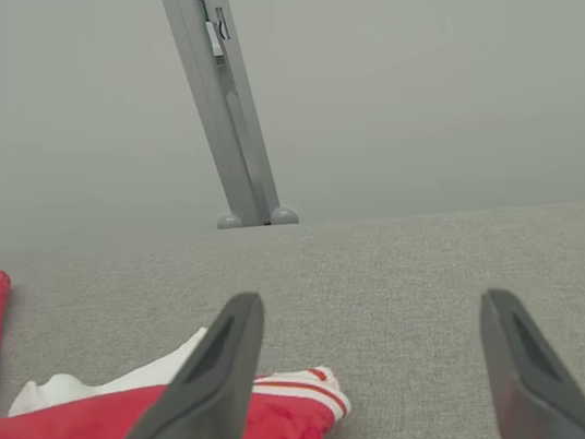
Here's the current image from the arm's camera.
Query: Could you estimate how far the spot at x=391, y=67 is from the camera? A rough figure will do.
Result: 24 inches.
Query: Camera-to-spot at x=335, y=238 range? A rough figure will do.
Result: 16 inches.
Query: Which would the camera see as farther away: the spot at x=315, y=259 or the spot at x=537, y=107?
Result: The spot at x=537, y=107.
